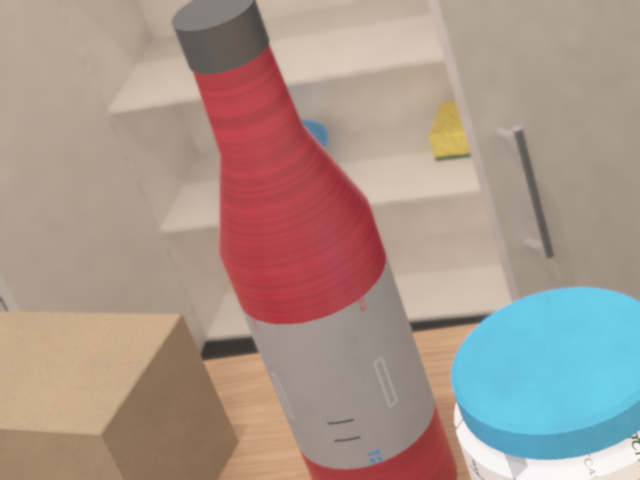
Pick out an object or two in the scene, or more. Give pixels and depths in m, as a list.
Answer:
- bottle (309, 266): 0.504 m

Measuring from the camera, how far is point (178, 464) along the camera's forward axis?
0.609 meters

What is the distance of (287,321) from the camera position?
0.518m

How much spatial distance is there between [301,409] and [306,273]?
0.224ft

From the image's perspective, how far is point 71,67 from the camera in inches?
70.93

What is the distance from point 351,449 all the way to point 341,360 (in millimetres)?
44

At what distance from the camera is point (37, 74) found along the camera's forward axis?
1711 mm

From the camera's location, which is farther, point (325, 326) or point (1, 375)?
point (1, 375)

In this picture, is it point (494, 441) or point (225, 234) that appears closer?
point (494, 441)

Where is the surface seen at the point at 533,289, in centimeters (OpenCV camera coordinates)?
(23.0, 5.3, 151.0)

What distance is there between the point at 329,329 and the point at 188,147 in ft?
5.276

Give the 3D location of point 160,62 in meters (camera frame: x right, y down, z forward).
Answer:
(-0.223, -0.248, 1.958)

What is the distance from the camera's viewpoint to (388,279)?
534 millimetres

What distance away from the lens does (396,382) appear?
21.42 inches

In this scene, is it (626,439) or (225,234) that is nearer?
(626,439)

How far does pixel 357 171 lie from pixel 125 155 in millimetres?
321

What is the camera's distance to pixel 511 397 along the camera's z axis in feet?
1.471

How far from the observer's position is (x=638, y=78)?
60.71 inches
